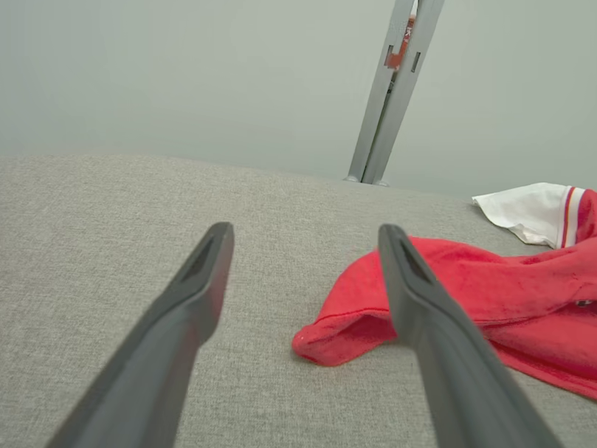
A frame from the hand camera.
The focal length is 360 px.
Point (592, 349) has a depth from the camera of 0.23 metres.
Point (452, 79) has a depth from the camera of 0.66 metres.
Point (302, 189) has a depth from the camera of 0.40 metres.
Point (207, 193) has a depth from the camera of 0.35 metres.
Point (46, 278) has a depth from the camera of 0.23 metres.
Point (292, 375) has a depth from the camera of 0.21 metres.
